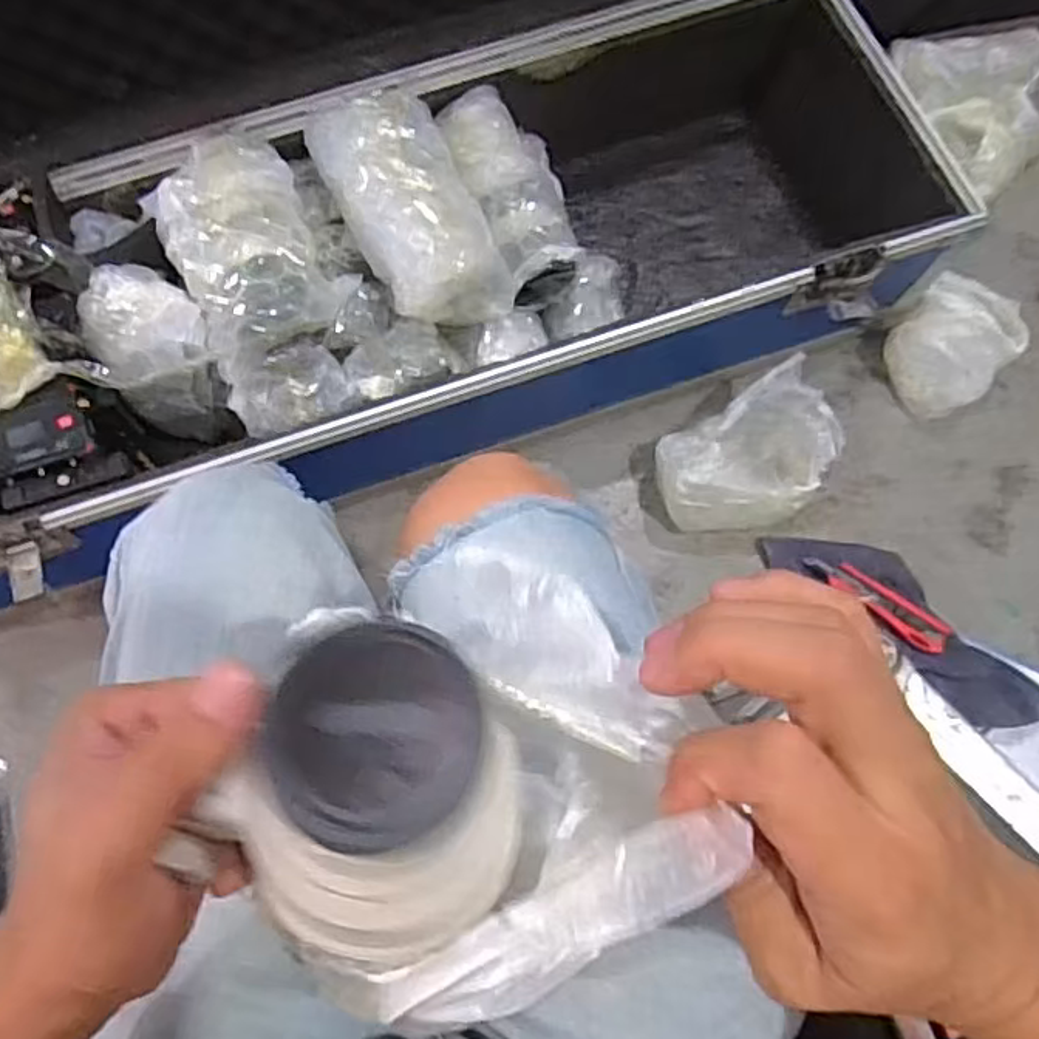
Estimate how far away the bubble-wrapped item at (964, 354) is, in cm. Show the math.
Edge pixels: (1010, 298), (906, 411)
Real span ≈ 17.6 cm
Apparent span = √((1010 − 906)² + (411 − 298)²) = 154 px
Focal length ≈ 870 px
Depth = focal length × real span / apparent span = 870 × 17.6 / 154 = 99.4 cm
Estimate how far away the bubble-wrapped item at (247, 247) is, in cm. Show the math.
Edge pixels: (201, 139), (287, 342)
Real span ≈ 21.1 cm
Apparent span = √((287 − 201)² + (342 − 139)²) = 220 px
Depth = focal length × real span / apparent span = 870 × 21.1 / 220 = 83.4 cm
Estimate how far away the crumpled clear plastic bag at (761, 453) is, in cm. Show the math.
Edge pixels: (666, 514), (832, 408)
Real span ≈ 21.3 cm
Apparent span = √((832 − 666)² + (514 − 408)²) = 197 px
Depth = focal length × real span / apparent span = 870 × 21.3 / 197 = 94.1 cm
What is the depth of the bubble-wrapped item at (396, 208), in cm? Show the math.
Edge pixels: (350, 99), (471, 323)
Real span ≈ 25.5 cm
Apparent span = √((471 − 350)² + (323 − 99)²) = 255 px
Depth = focal length × real span / apparent span = 870 × 25.5 / 255 = 87.0 cm
